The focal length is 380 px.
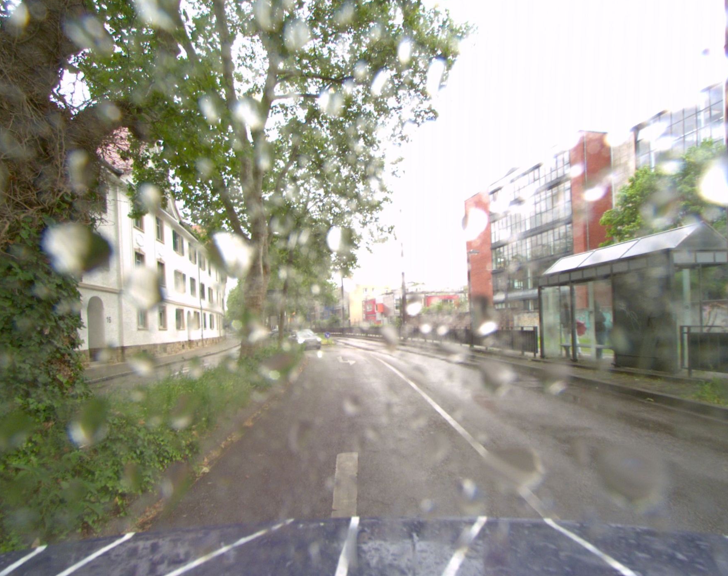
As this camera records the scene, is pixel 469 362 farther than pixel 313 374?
Yes

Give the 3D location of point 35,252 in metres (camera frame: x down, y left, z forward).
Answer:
(-0.29, 2.78, 3.15)

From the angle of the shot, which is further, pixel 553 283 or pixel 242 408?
pixel 553 283

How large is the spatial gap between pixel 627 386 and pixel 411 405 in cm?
469

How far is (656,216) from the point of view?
25978 millimetres

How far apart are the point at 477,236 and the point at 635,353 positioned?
43.3m

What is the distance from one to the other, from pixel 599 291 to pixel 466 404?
502 centimetres

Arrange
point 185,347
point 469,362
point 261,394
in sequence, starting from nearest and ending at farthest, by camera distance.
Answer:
1. point 261,394
2. point 469,362
3. point 185,347

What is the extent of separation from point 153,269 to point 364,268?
13.6 meters

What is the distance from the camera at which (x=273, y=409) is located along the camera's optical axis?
7.32 m

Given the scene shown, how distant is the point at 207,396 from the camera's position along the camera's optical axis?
6.21m

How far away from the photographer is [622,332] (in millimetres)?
8879

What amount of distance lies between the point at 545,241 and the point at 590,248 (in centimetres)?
519

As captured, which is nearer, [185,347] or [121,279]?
[121,279]

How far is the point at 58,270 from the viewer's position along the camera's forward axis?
339 cm

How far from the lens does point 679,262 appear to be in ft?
25.8

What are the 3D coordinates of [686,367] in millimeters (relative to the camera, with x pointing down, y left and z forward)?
(1592, -6362, 7441)

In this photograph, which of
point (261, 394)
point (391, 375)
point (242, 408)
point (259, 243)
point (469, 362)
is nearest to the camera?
point (242, 408)

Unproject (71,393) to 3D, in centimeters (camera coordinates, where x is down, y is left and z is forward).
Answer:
(94, 262, 321)

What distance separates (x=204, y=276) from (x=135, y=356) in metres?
18.5

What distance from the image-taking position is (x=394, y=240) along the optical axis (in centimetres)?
1854

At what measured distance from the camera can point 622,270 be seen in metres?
8.93

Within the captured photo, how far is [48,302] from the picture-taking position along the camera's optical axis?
323cm
